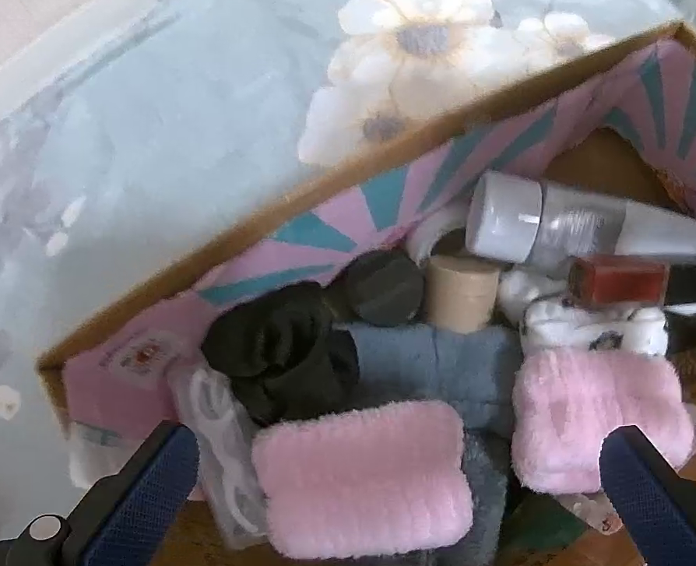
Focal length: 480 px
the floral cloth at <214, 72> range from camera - 281 millimeters
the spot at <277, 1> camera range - 291 millimeters
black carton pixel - black carton not found
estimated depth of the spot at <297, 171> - 257 millimeters
